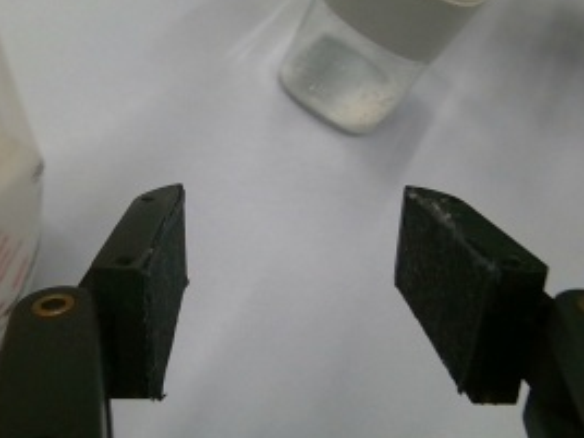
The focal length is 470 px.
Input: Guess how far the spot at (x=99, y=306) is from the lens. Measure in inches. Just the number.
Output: 2.9
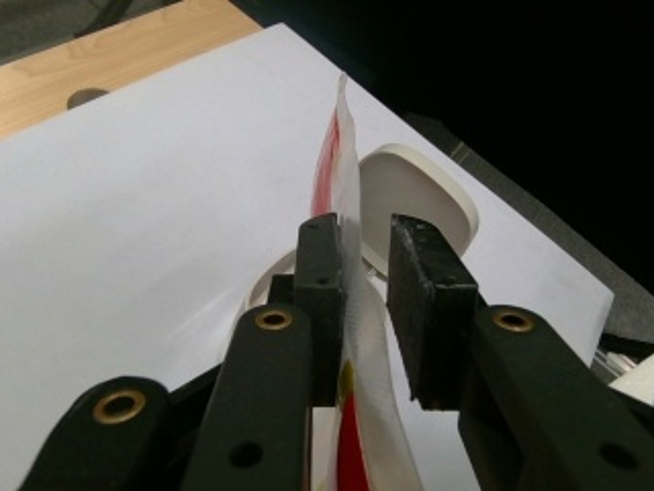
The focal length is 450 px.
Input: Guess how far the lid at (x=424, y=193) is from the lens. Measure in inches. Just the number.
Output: 8.8
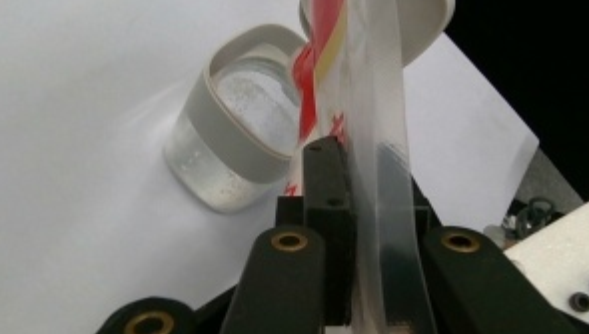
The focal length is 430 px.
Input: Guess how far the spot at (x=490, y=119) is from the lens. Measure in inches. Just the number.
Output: 18.7
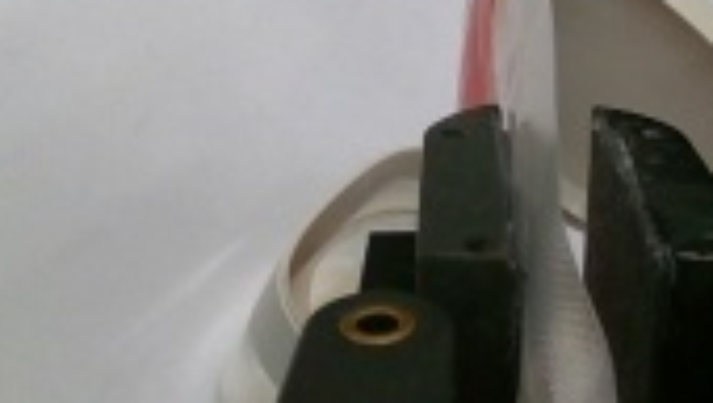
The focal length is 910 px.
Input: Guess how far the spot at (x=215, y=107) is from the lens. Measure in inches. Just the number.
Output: 14.4
